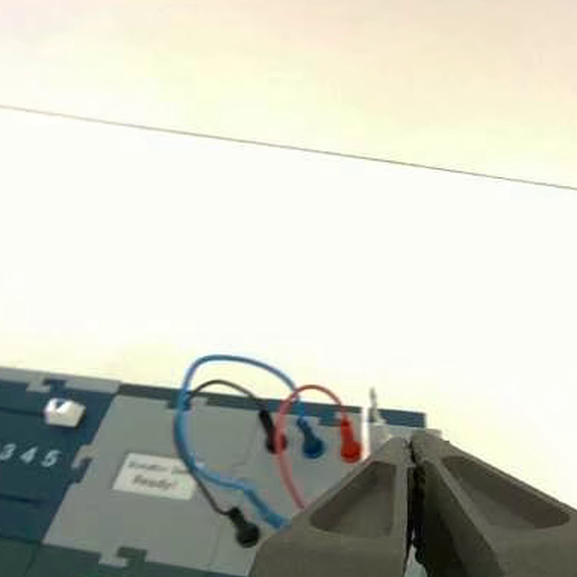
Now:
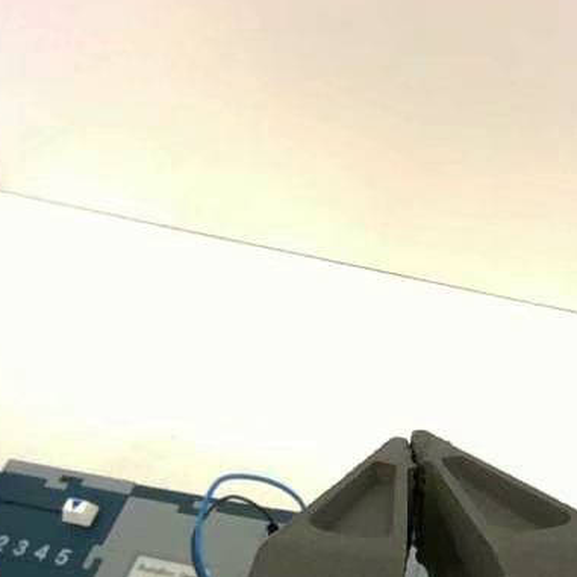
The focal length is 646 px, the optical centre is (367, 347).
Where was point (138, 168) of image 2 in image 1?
[105, 63]
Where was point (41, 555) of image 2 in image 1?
[28, 457]
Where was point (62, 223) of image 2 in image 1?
[33, 131]
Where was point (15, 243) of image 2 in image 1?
out of view
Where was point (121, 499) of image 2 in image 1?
[108, 398]
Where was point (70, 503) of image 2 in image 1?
[53, 404]
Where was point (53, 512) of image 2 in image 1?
[38, 415]
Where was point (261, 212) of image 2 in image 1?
[240, 102]
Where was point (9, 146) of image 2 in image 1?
out of view
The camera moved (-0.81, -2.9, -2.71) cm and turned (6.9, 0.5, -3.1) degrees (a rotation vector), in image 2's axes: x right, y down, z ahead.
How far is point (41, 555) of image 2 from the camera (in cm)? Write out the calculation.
Match in image 1: (28, 457)
Lens distortion: small
Corrected for the turn = (28, 457) rotated by (-6.9, -0.5, 3.1) degrees = (4, 520)
Parallax in x = 4 - 41 = -37 px
Pixels from centre = 4 - 367 = -363 px
Depth = (focal length × move right - pixels from centre × move ahead) / parallax = (646 × (-0.81) - (-363) × (-2.71)) / (-37) = (-523.26 - 983.73) / (-37) = -1506.99 / (-37) = 40.7 cm
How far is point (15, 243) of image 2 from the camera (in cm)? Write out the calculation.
Match in image 1: out of view, so can't triangulate
Depth by eye ≈ 79.7 cm
